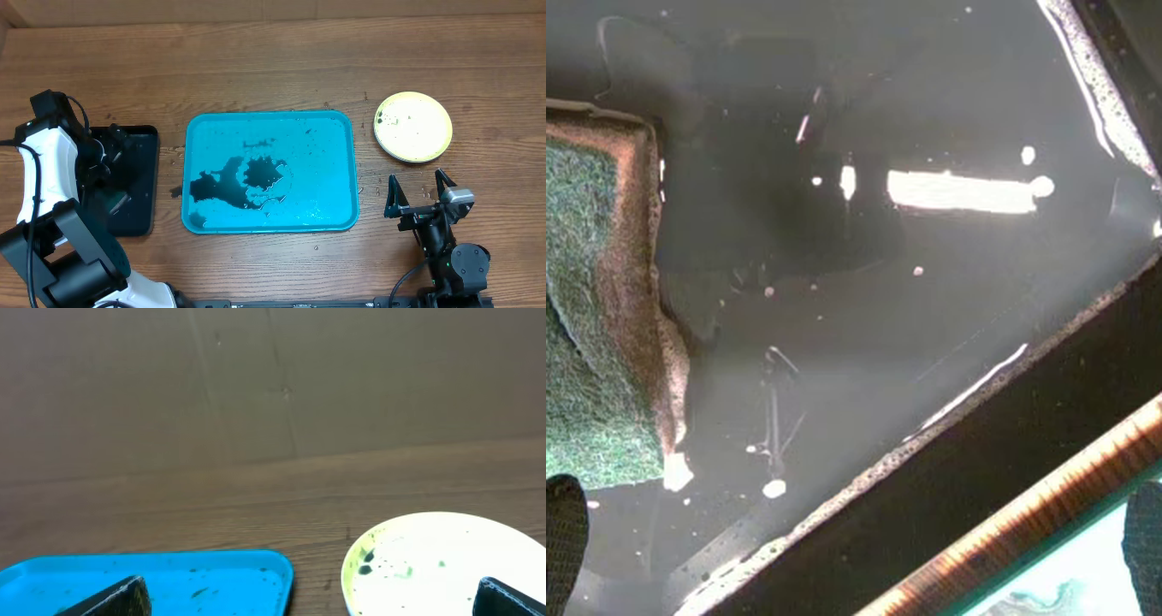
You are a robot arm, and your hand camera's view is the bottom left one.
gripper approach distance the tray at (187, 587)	215 millimetres
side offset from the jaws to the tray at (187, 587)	left by 137 millimetres
